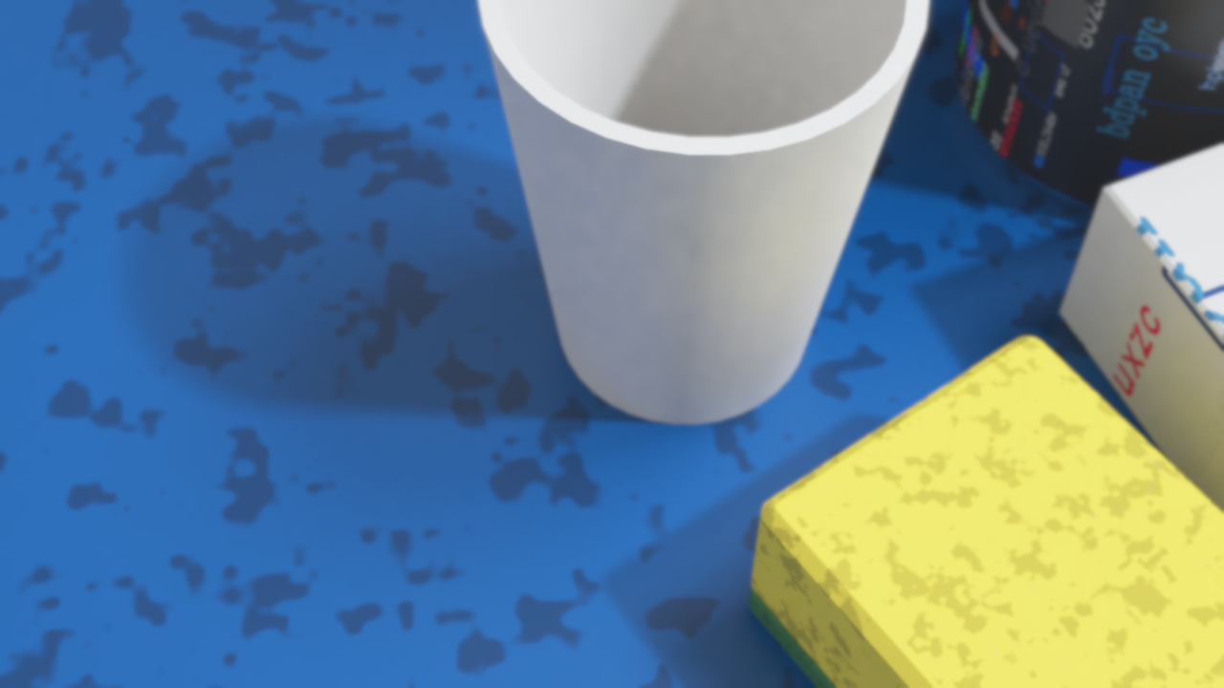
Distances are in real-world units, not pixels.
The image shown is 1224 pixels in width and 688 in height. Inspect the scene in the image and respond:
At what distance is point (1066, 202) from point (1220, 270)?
0.059 meters

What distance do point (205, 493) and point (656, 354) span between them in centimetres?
8.2

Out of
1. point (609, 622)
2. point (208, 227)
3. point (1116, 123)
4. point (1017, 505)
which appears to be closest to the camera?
point (1017, 505)

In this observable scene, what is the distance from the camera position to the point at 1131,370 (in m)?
0.308

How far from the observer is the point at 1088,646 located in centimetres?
25.3

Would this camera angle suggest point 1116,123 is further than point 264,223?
No

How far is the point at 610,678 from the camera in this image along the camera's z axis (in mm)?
284

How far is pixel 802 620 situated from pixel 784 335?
4.9 cm

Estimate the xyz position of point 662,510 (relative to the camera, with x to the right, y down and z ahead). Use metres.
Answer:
(0.009, 0.028, 0.302)

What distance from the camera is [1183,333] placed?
0.948 ft

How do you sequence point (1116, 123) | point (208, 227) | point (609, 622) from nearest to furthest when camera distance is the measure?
point (609, 622) → point (1116, 123) → point (208, 227)

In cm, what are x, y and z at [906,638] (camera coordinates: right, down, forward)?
(4.2, 4.2, 25.3)

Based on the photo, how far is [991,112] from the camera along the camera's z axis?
1.113 ft

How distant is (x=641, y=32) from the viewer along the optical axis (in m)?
0.299

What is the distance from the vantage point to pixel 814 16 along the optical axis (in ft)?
0.943

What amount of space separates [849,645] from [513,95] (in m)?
0.094

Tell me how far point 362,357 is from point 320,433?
0.017 meters

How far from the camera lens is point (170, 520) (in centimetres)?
30.1

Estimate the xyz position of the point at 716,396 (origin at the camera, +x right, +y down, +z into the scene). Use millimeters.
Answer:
(18, 9, 304)

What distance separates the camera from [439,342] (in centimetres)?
32.2

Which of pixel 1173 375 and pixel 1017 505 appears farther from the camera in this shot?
pixel 1173 375

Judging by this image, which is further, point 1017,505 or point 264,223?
point 264,223

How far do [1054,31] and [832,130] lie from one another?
8.7 centimetres
